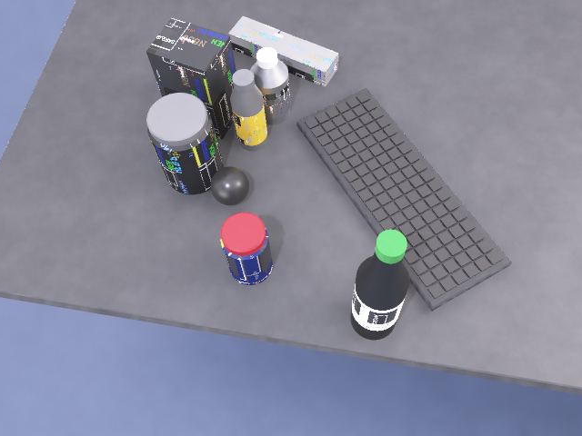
Could you estimate how far the jar at pixel (246, 248) is from the camera? I need it in centimetres. 73.2
Please estimate how far the jar at pixel (246, 248) lies from the ball at pixel (229, 185). I need it in centimetres. 14.2
Camera distance of the point at (225, 238)? I need it in centimetres. 73.9
the depth at the point at (205, 158)? I need it in centimetres. 83.0
In this image, is the point at (396, 298) over 130 cm away from the camera? no
Find the depth of the ball at pixel (229, 185). I need it in centimetres. 84.3
